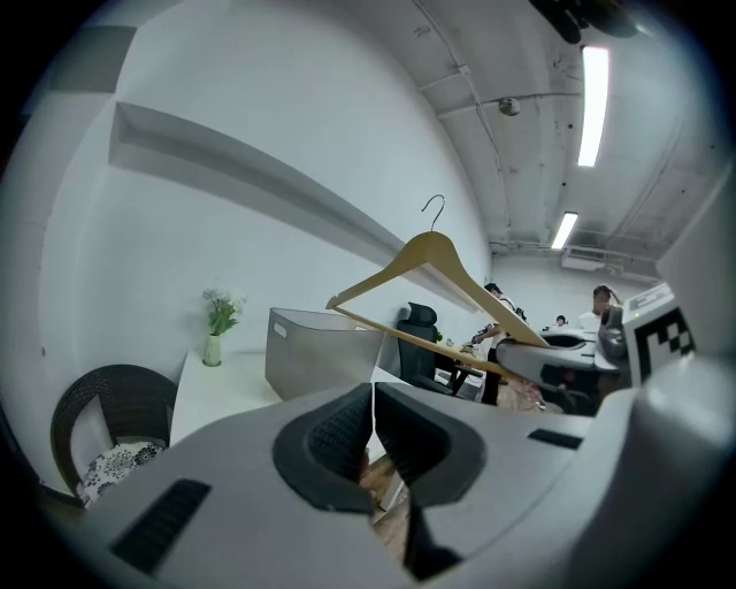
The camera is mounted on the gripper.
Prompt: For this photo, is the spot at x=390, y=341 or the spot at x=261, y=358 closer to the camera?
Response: The spot at x=261, y=358 is in front.

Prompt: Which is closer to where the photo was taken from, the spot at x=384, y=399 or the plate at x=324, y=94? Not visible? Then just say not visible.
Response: not visible

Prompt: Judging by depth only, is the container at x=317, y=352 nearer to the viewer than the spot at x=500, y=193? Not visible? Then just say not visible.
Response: Yes.

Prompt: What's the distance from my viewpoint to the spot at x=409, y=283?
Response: 1.508 metres or so.

